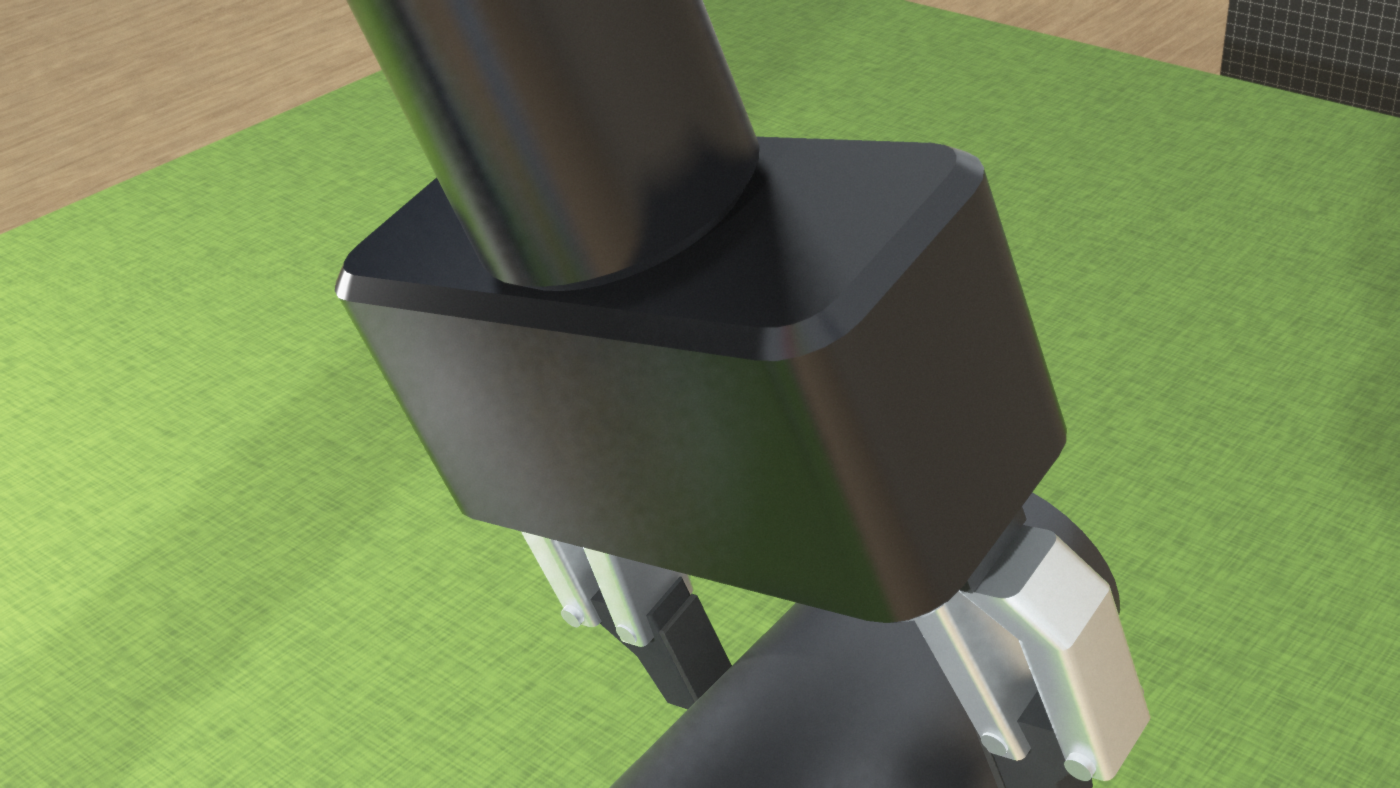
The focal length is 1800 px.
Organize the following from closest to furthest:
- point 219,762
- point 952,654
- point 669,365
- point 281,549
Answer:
1. point 669,365
2. point 952,654
3. point 219,762
4. point 281,549

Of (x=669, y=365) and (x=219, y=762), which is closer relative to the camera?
(x=669, y=365)

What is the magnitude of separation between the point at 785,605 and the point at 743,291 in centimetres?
69.3

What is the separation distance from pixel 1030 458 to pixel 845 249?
0.05 metres

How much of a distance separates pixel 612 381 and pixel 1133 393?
86.3 centimetres

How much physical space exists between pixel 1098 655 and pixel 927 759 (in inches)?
1.82

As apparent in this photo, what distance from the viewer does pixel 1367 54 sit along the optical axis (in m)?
2.09

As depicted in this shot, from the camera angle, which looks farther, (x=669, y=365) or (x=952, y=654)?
(x=952, y=654)

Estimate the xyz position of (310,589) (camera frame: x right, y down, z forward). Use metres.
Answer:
(-0.204, 0.102, 0.940)

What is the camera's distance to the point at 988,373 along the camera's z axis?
0.807 ft

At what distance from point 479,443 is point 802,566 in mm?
63

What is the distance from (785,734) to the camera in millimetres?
296

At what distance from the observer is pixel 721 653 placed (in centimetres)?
34.6

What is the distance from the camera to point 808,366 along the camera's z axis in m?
0.22

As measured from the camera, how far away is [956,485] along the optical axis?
244mm

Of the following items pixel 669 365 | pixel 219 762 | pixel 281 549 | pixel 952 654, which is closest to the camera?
pixel 669 365

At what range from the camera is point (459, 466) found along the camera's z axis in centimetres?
29.5

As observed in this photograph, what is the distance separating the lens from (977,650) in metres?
0.27

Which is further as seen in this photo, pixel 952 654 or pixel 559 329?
pixel 952 654

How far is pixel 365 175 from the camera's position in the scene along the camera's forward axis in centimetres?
136.0

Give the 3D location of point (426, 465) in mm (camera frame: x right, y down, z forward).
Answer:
(-157, 41, 1032)

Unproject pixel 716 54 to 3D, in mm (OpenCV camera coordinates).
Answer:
(2, -46, 246)
